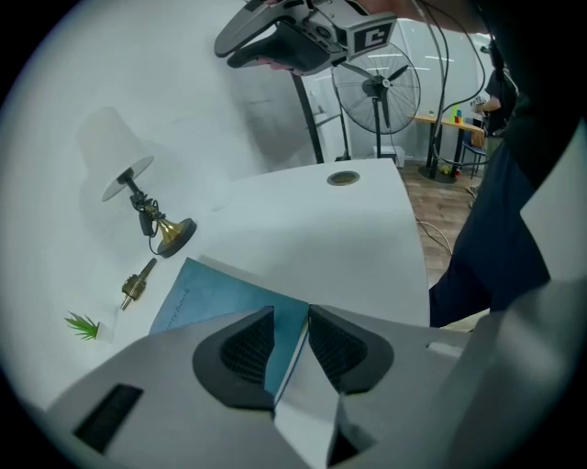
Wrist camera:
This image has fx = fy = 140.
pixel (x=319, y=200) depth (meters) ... 0.24
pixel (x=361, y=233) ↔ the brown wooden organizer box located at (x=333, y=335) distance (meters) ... No brown wooden organizer box visible.
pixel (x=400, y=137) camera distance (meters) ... 1.39
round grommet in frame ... True.
